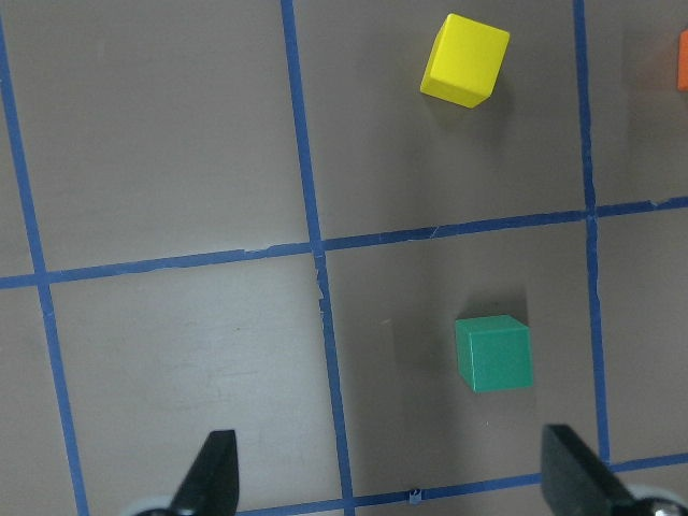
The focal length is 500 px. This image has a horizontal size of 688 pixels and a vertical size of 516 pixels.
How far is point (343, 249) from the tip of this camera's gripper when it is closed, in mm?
282

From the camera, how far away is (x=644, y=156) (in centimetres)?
43.4

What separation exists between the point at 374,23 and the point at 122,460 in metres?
0.44

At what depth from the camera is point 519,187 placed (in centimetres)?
43.3

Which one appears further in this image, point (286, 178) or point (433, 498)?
point (433, 498)

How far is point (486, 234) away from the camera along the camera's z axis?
43.6 cm

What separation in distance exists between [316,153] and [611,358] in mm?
322

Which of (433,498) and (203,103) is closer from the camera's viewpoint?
(203,103)

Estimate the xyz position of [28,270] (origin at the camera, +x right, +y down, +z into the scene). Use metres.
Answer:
(-0.273, 0.009, 0.427)

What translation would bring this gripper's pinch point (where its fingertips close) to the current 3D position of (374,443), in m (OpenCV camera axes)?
(0.013, 0.109, 0.292)

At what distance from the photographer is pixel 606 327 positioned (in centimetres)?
44.9

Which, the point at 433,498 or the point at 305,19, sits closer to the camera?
the point at 305,19

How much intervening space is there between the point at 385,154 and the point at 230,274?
0.555ft

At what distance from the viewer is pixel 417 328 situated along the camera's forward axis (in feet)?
1.45

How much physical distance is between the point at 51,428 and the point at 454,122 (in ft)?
1.46

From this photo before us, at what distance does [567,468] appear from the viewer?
127 mm

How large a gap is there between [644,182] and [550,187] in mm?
83

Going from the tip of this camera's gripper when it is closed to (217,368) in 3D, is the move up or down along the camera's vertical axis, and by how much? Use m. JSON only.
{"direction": "down", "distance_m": 0.038}

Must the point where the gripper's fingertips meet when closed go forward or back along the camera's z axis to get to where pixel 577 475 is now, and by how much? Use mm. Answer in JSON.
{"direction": "back", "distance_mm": 39}

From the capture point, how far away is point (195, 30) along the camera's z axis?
1.348ft

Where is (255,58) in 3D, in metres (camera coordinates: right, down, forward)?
(-0.076, -0.168, 0.415)

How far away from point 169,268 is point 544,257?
328 mm

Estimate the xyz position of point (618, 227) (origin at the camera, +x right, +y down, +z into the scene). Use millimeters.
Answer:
(240, -29, 440)

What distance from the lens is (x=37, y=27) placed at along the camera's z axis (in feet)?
1.33

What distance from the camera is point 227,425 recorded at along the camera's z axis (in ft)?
1.47
